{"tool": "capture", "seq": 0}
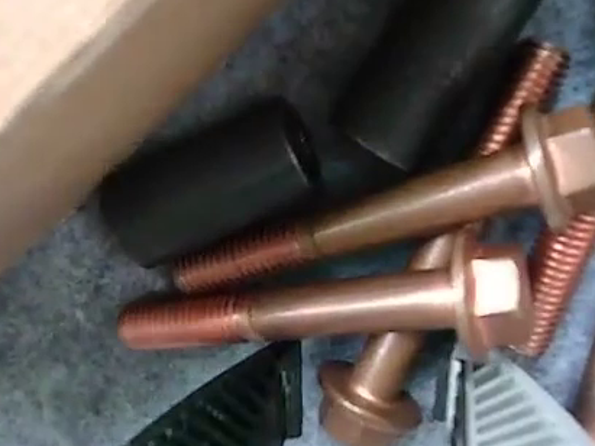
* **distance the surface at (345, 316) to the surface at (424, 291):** 1.4 cm
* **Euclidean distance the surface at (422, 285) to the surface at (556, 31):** 4.5 cm
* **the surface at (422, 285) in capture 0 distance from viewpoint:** 9.9 cm
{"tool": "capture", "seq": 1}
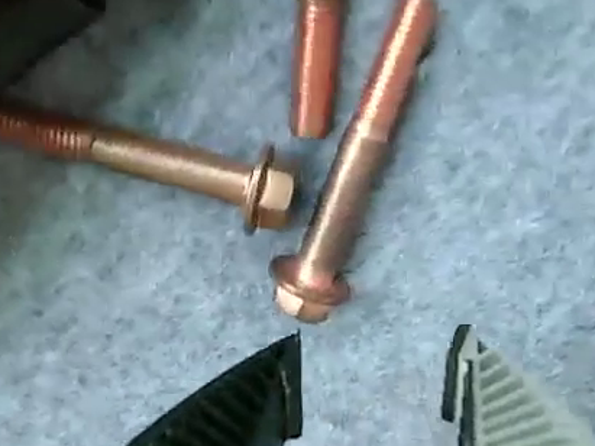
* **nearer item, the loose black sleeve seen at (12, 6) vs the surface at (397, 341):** the loose black sleeve seen at (12, 6)
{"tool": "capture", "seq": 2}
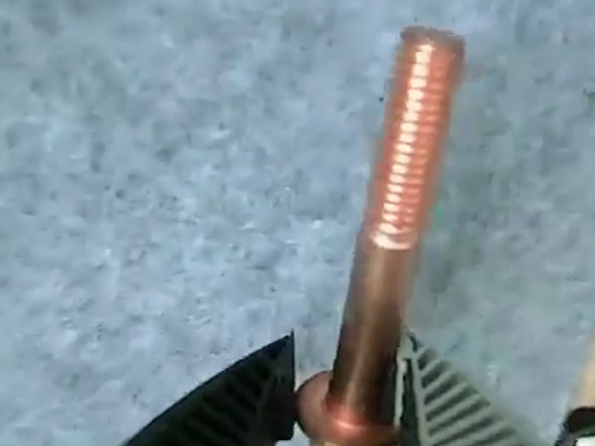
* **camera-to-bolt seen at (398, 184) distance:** 10.0 cm
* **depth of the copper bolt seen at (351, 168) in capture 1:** 14.0 cm
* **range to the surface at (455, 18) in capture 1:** 13.2 cm
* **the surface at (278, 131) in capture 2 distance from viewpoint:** 11.7 cm
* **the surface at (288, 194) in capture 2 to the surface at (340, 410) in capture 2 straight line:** 4.0 cm
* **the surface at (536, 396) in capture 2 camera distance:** 16.5 cm
